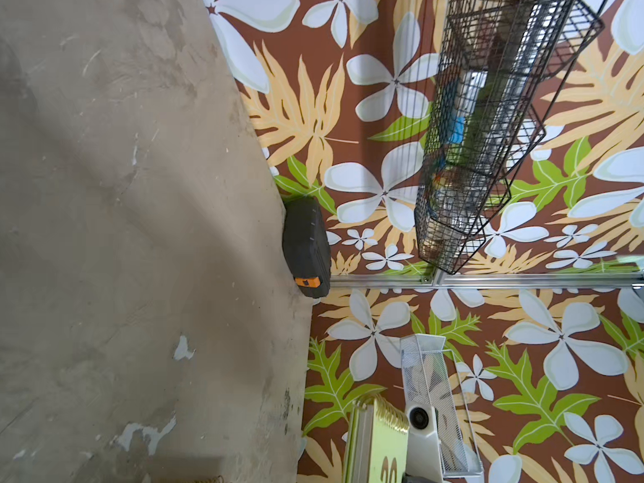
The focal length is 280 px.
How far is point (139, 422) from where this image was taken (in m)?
0.214

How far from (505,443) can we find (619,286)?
517 mm

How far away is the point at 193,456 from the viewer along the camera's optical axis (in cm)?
28.0

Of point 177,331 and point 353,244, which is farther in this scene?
point 353,244

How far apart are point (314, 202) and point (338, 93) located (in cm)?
23.0

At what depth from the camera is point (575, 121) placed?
16.46 inches

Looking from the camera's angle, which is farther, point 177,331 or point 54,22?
point 177,331

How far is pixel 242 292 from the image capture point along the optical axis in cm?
39.0

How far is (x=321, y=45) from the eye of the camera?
1.281 feet

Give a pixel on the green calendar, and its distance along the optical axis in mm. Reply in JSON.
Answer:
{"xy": [378, 448], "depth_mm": 175}

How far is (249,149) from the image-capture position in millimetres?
421

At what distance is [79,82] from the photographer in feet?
0.562

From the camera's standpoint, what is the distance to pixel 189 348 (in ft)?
0.896

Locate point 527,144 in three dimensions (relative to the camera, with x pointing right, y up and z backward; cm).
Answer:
(31.7, 14.0, -42.7)

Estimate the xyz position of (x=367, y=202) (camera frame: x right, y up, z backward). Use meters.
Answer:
(0.104, 0.082, -0.633)

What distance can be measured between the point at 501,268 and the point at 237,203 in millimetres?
722

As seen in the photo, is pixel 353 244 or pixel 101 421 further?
pixel 353 244

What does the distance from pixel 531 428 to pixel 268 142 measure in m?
0.788
